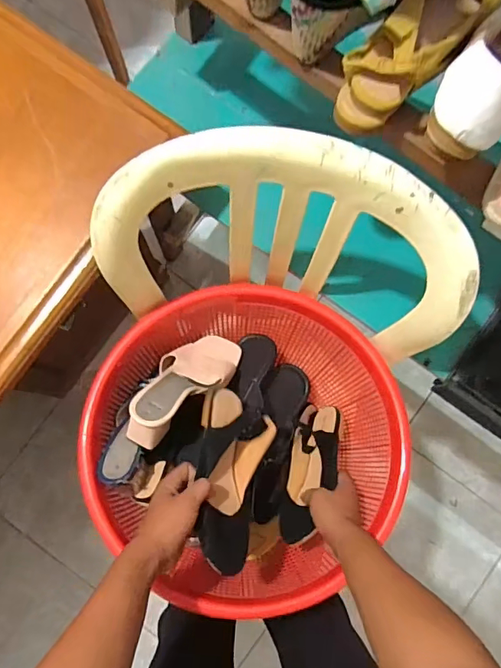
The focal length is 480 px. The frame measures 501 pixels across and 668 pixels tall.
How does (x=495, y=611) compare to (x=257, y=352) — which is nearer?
(x=257, y=352)

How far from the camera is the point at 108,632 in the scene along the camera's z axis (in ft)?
1.313

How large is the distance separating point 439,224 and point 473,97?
119 mm

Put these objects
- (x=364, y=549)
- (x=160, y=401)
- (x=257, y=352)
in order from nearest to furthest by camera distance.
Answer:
(x=364, y=549)
(x=160, y=401)
(x=257, y=352)

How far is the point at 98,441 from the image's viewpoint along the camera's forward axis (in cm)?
65.6

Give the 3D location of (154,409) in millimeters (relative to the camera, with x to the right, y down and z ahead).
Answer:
(-131, 104, 639)

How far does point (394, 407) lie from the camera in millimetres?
674

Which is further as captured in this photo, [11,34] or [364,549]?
[11,34]

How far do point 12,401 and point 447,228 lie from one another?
3.697ft

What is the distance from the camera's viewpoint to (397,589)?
441 millimetres

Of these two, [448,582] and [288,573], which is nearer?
[288,573]

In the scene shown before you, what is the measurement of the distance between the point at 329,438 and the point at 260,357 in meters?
0.171

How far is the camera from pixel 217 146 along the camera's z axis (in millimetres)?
508

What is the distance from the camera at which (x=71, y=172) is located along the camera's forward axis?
23.30 inches

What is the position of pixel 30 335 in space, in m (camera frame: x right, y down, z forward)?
(-0.260, 0.003, 0.563)

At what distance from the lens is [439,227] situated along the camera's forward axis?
1.655ft

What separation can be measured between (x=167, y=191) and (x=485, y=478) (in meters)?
1.155

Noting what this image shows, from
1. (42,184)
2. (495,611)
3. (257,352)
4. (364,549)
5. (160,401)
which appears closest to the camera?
(364,549)

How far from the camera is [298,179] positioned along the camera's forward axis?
52.0 centimetres

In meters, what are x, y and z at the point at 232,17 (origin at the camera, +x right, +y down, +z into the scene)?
(-0.021, -0.352, 0.581)

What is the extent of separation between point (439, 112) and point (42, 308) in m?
0.457

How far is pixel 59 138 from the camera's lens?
1.952ft

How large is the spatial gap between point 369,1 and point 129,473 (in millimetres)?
572
